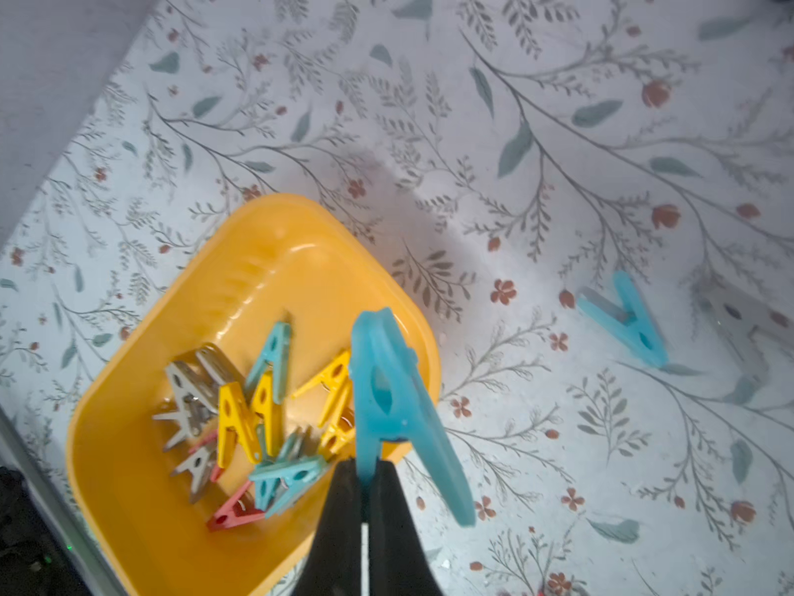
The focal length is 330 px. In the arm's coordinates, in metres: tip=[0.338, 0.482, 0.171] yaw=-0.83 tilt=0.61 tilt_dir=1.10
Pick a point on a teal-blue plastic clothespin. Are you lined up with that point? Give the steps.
Teal-blue plastic clothespin: at (387, 392)
Spot straight below the gripper: (415, 392)
Offset right in the picture ≈ 0.008 m (measured parallel to the ground, though from here the point appears left of the landing spot)
Offset up in the picture ≈ 0.025 m
Picture right, in the arm's axes = (cos(yaw), sin(yaw)) = (cos(-0.83), sin(-0.83)) = (0.675, -0.738)
Picture up, in the arm's axes = (-sin(yaw), cos(yaw)) = (0.738, 0.675)
Move = offset right * picture right + offset up * picture up = 0.008 * (0.675, -0.738) + 0.025 * (0.738, 0.675) = (0.024, 0.011) m
New position = tip + move = (0.338, 0.482) + (0.024, 0.011) = (0.362, 0.493) m
Distance to move = sqrt(0.024^2 + 0.011^2) = 0.026 m
Lined up (within 0.02 m)? 0.026 >= 0.02, so no
